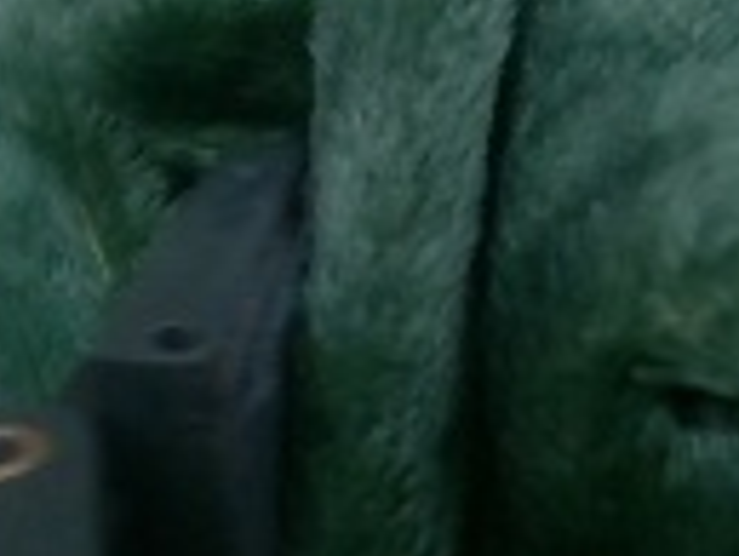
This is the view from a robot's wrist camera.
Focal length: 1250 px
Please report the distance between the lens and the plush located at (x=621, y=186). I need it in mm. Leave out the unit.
64
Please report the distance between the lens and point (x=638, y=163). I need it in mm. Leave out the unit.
64
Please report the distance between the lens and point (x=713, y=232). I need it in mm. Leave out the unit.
59
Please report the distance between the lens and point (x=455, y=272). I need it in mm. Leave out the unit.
67
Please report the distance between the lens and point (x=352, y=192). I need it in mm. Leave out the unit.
70
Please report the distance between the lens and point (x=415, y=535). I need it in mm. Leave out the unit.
67
